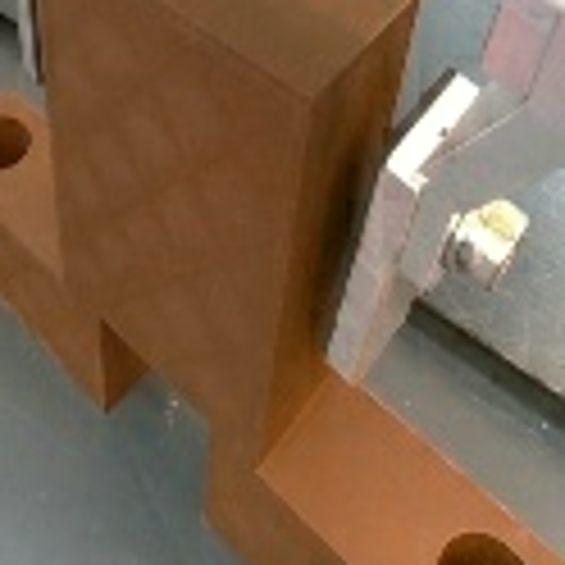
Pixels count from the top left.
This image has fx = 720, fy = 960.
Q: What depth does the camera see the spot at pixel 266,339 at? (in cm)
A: It's 12.9 cm away.
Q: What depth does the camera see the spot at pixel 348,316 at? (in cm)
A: It's 13.0 cm away.
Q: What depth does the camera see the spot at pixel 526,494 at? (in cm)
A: It's 19.6 cm away.
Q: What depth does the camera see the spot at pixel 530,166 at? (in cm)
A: It's 10.8 cm away.
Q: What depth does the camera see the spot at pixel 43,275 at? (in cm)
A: It's 17.6 cm away.
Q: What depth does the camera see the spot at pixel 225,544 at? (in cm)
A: It's 17.4 cm away.
